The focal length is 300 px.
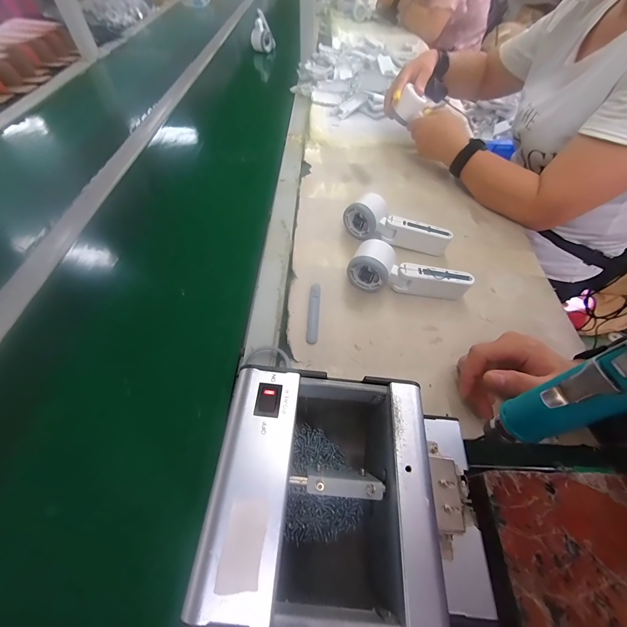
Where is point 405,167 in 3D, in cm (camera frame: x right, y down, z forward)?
(18.7, -29.8, 60.5)

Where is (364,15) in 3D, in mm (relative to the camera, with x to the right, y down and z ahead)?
(216, -1253, 1248)

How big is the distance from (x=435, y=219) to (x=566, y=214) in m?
0.192

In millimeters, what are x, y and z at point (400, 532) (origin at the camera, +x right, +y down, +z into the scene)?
(45, 113, 153)

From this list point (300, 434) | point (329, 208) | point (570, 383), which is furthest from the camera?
point (329, 208)

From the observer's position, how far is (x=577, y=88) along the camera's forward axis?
46.4 centimetres

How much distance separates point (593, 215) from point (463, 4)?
3.673 feet

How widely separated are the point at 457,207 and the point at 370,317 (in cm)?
30.9

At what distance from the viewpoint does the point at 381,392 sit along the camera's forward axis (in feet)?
0.662

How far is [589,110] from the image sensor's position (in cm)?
44.7

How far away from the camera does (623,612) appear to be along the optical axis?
21.7cm

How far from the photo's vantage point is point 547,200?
18.46 inches

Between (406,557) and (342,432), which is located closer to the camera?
(406,557)

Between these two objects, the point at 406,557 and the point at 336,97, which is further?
the point at 336,97

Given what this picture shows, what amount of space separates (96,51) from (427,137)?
1.067m

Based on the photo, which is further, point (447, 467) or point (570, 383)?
point (447, 467)

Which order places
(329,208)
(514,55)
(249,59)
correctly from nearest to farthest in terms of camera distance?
(329,208)
(514,55)
(249,59)

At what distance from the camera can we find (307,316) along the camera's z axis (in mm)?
400

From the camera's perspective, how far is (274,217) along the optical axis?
1.659 feet

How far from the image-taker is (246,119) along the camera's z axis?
1.228 metres

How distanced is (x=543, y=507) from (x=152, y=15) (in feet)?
6.195

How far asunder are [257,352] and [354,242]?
0.826 feet

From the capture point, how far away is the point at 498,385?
28.4 centimetres
